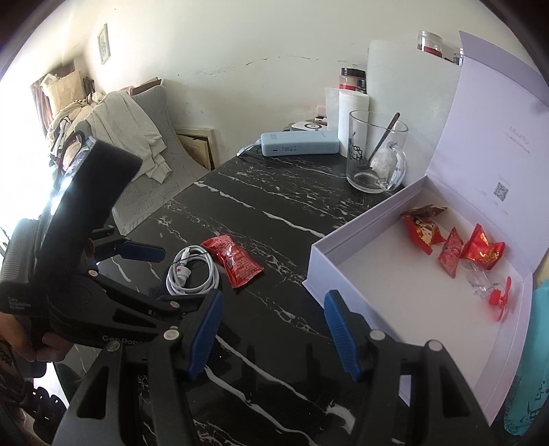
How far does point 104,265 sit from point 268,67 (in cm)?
66.1

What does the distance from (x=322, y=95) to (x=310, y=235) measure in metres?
0.462

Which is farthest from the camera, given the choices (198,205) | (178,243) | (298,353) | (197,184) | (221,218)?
(197,184)

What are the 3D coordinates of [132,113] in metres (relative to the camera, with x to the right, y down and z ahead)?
(-0.578, -0.510, 0.614)

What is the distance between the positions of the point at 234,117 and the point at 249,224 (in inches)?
24.89

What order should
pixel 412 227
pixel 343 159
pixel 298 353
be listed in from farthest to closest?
pixel 343 159 → pixel 412 227 → pixel 298 353

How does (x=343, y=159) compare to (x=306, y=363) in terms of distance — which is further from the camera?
(x=343, y=159)

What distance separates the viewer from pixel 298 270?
213 millimetres

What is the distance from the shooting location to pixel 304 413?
12.0 cm

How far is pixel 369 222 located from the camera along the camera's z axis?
19.4cm

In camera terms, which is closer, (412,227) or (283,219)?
(412,227)

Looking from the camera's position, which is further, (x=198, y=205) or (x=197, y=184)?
(x=197, y=184)

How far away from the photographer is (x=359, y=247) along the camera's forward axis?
21.4 cm

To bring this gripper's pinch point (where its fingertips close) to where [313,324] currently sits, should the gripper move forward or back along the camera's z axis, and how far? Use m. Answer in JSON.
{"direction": "forward", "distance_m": 0.044}

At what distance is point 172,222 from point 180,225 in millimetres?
18

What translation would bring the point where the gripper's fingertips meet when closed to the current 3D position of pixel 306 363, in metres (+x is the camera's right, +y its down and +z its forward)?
(0.027, 0.066, 0.021)

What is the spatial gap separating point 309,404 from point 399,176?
0.845 ft

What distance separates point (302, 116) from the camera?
556 millimetres

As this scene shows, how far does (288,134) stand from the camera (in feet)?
1.282

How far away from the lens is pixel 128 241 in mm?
170

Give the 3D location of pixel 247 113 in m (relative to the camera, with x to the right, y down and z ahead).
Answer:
(-0.090, -0.444, 0.658)

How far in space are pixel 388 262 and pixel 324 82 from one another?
0.505m

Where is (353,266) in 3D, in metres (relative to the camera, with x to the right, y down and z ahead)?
(0.084, 0.030, 0.207)

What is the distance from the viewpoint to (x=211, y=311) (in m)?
0.093

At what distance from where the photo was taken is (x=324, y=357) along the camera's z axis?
0.152 metres

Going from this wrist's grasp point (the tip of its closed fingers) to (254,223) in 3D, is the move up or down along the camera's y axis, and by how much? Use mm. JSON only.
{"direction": "up", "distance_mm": 54}

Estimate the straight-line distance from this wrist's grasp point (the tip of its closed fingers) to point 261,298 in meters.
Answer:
0.068
